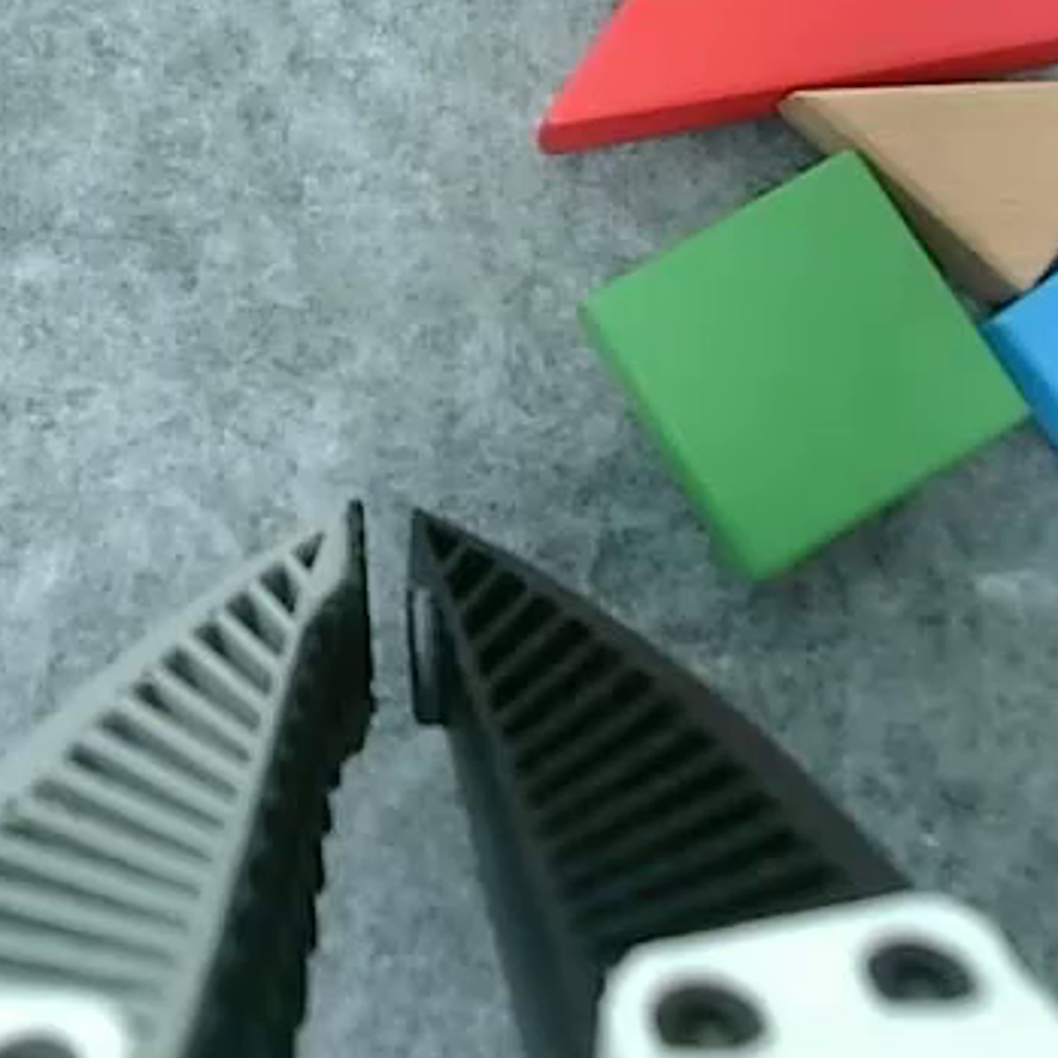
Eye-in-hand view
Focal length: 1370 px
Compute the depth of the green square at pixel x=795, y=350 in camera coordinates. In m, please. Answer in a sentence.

The camera is separated from the green square at pixel x=795, y=350 by 0.155 m.

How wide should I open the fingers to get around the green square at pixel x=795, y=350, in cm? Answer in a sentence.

The green square at pixel x=795, y=350 measures 3.8 cm across.

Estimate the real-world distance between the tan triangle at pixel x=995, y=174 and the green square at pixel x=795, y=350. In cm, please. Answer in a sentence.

Going straight from the tan triangle at pixel x=995, y=174 to the green square at pixel x=795, y=350 covers 3.3 cm.

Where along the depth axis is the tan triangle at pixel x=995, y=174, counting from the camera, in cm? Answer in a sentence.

The tan triangle at pixel x=995, y=174 sits 16.1 cm from the camera.

